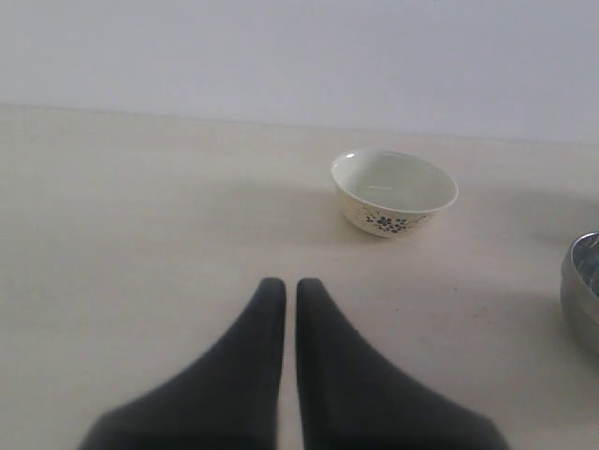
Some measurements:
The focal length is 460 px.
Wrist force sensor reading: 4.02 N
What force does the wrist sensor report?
The wrist sensor reports a force of 4.02 N.

Point (478,376) to the point at pixel (394,192), how far? Round it. Don't use digits.
twenty-three centimetres

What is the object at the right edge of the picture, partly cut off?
It is a round, silver-coloured metal container, like a bowl.

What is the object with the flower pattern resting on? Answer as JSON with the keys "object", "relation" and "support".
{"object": "bowl with flower pattern", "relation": "on", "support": "pale flat surface"}

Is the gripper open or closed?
Closed or nearly closed

